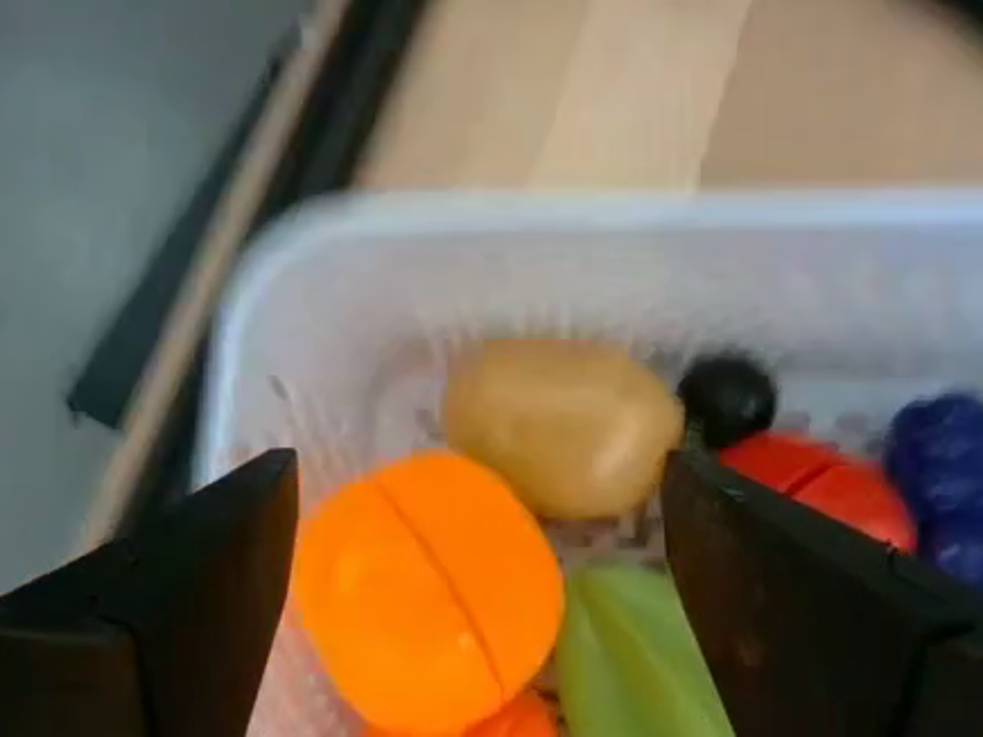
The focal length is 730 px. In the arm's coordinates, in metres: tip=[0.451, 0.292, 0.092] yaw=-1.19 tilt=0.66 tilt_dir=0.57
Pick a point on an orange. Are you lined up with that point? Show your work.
Orange: pixel (423, 573)
Going straight down, the gripper lands at: (492, 496)
Error right in the picture ≈ -0.012 m
Error up in the picture ≈ -0.013 m
Picture right, in the arm's axes = (cos(yaw), sin(yaw)) = (cos(-1.19), sin(-1.19)) = (0.372, -0.928)
Picture up, in the arm's axes = (-sin(yaw), cos(yaw)) = (0.928, 0.372)
Move = error right * picture right + error up * picture up = -0.012 * (0.372, -0.928) + (-0.013) * (0.928, 0.372) = (-0.017, 0.006) m
New position = tip + move = (0.451, 0.292) + (-0.017, 0.006) = (0.434, 0.298) m
Distance to move = sqrt((-0.017)^2 + 0.006^2) = 0.018 m
Lined up (within 0.02 m)? 0.018 < 0.02, so yes
